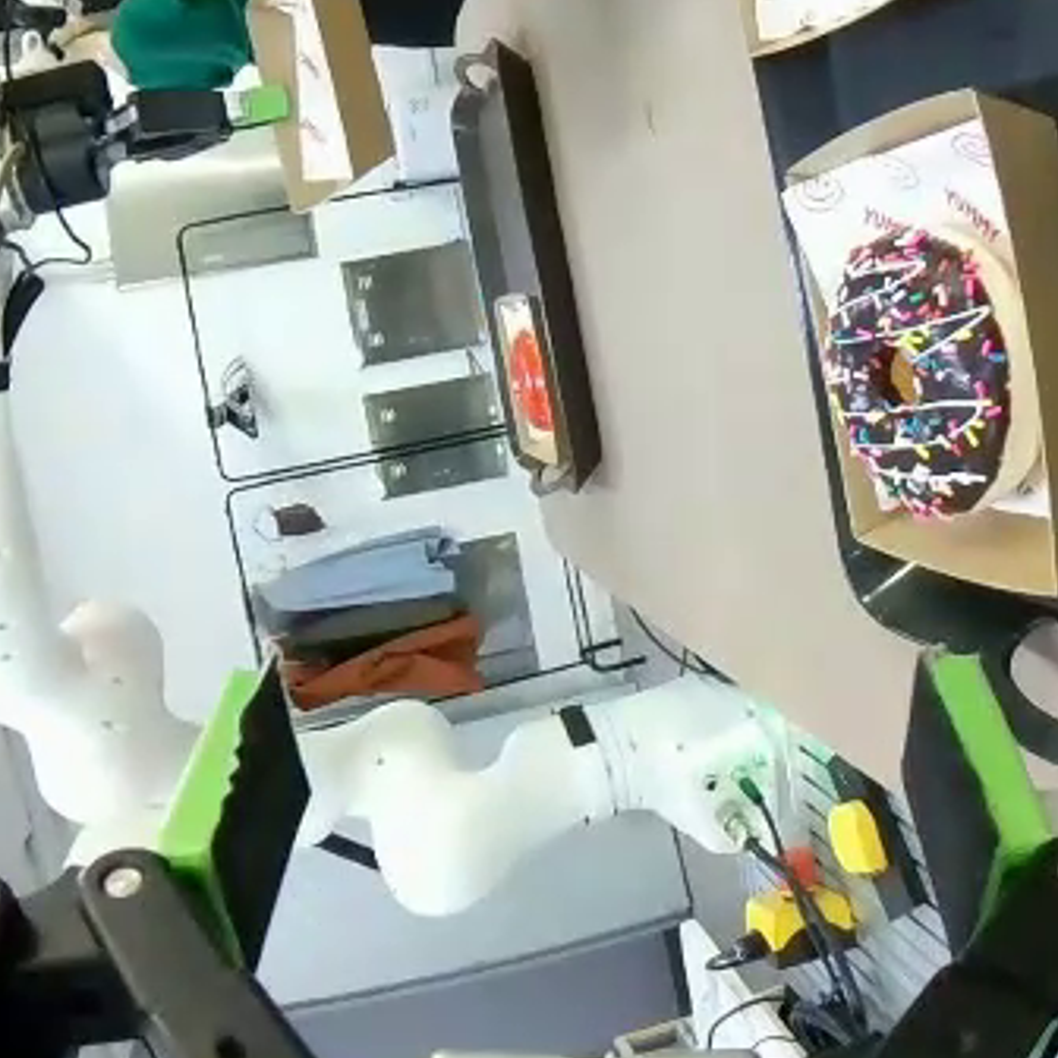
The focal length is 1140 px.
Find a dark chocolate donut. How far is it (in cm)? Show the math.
Location: (911, 351)
Edges: (917, 231), (917, 511)
Apparent size = 511 - 231 = 280 px
Actual size: about 9.0 cm
Depth = focal length * actual size / apparent size = 1140 * 9.0 / 280 = 36.6 cm
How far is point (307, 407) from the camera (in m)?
4.53
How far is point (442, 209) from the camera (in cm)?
466.5
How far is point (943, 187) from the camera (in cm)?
32.9
